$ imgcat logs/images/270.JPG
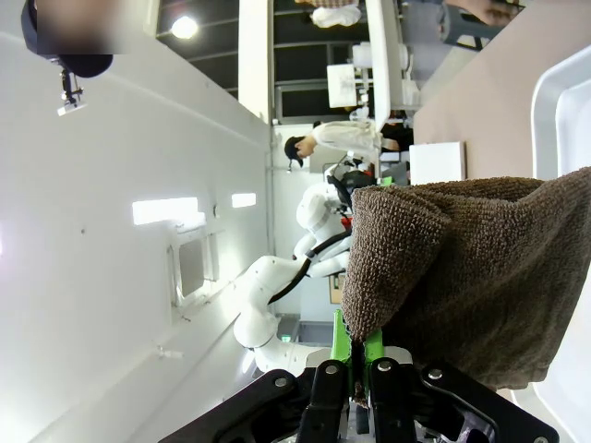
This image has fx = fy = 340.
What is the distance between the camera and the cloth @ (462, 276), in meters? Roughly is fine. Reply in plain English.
In this image, the depth of the cloth @ (462, 276) is roughly 0.1m.
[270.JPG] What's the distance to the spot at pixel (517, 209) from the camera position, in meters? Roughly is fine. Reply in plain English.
From where the picture was taken, the spot at pixel (517, 209) is about 0.1m away.
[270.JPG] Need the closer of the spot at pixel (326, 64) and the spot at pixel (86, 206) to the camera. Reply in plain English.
Of the two, the spot at pixel (326, 64) and the spot at pixel (86, 206), the one nearest the camera is the spot at pixel (86, 206).
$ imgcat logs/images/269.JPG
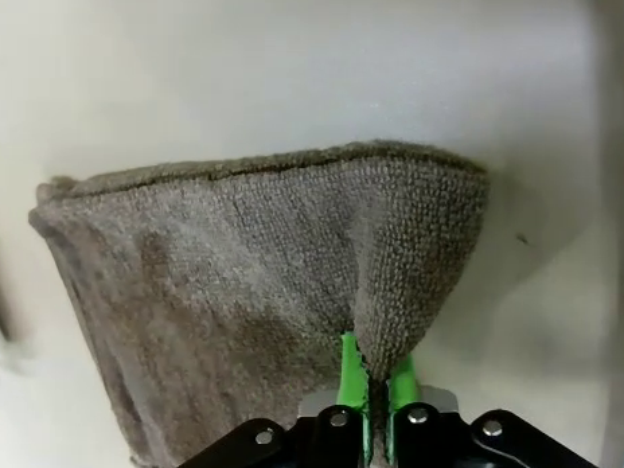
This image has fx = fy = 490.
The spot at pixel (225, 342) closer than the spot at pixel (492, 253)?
No.
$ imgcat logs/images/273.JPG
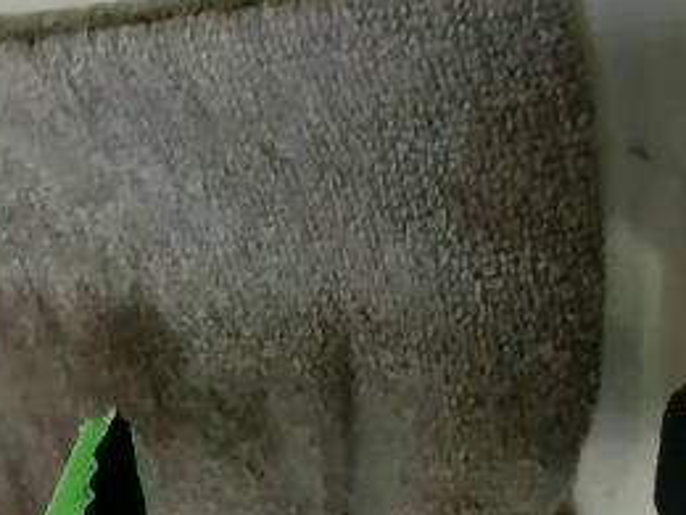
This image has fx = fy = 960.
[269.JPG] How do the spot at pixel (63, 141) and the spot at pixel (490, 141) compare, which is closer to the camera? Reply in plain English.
Checking the spot at pixel (63, 141) against the spot at pixel (490, 141), the one with less depth is the spot at pixel (490, 141).
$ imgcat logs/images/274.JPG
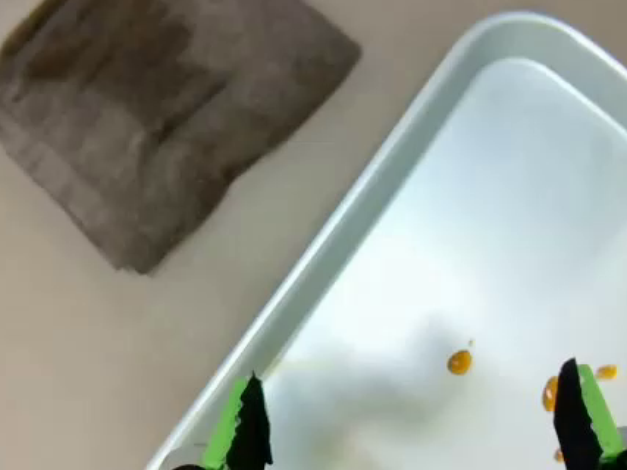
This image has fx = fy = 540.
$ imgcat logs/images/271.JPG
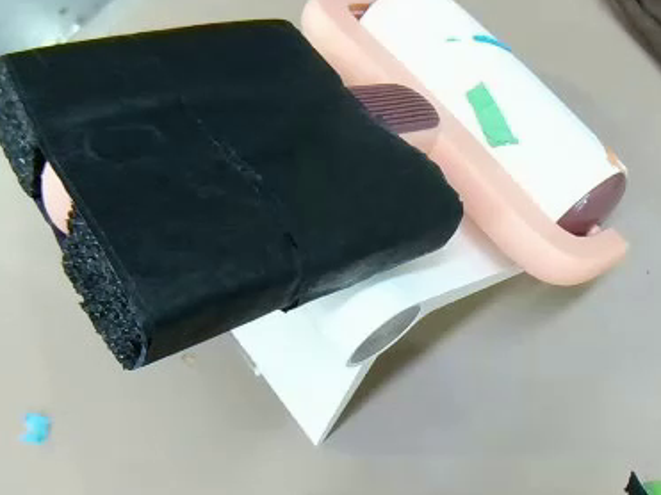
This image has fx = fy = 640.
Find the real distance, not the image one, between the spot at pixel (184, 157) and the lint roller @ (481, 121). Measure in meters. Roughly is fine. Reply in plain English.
The distance from the spot at pixel (184, 157) to the lint roller @ (481, 121) is 0.1m.
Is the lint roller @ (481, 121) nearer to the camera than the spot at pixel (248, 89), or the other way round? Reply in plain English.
Of the spot at pixel (248, 89) and the lint roller @ (481, 121), the camera is closer to the spot at pixel (248, 89).
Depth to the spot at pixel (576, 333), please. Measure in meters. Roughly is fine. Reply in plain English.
From the lens, the spot at pixel (576, 333) is about 0.2m away.
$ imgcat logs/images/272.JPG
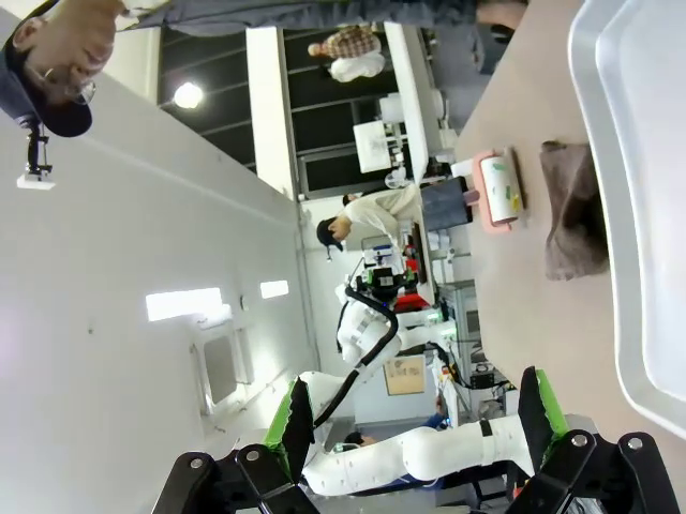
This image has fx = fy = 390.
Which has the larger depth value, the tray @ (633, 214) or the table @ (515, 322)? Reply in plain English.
Comparing how far the tray @ (633, 214) and the table @ (515, 322) are from the camera, the farther is the table.
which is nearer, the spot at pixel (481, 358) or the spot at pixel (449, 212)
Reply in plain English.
Comparing the spot at pixel (481, 358) with the spot at pixel (449, 212), the nearer to the camera is the spot at pixel (449, 212).
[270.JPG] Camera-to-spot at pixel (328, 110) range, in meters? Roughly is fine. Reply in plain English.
The estimated depth of the spot at pixel (328, 110) from the camera is 5.7m.
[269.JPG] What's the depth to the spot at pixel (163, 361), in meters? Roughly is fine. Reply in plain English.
The image puts the spot at pixel (163, 361) at a depth of 0.2m.
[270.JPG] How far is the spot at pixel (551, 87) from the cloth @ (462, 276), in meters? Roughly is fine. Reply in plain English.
The straight-line distance between the spot at pixel (551, 87) and the cloth @ (462, 276) is 0.3m.
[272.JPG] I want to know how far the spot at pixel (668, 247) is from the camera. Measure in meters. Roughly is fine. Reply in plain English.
From the look of it, the spot at pixel (668, 247) is 0.2m from the camera.
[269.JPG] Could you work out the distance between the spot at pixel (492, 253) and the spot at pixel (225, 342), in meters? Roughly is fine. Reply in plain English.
The segment joining the spot at pixel (492, 253) and the spot at pixel (225, 342) has a length of 0.1m.
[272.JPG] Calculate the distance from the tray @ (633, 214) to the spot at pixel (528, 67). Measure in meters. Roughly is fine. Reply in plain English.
As the crow flies, the tray @ (633, 214) to the spot at pixel (528, 67) is 0.3m.
